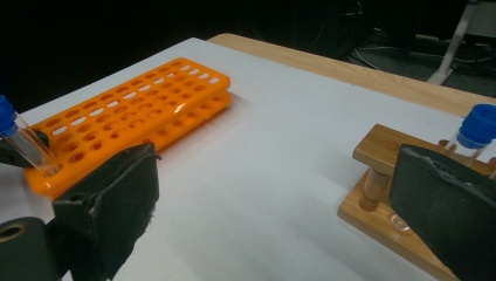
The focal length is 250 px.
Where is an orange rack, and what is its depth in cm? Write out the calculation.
Location: (146, 111)
Endpoints: (25, 170), (227, 77)
Apparent span = sqrt((227 - 25)^2 + (170 - 77)^2) = 222 px
Physical span: about 24.1 cm
Depth = focal length * physical span / apparent span = 250 * 24.1 / 222 = 27.1 cm
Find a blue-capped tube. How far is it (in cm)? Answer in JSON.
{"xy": [18, 134], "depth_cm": 20.9}
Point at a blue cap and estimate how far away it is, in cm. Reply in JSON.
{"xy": [477, 130], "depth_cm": 12.5}
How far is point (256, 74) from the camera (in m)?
0.435
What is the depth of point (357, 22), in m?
1.699
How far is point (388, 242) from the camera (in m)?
0.198
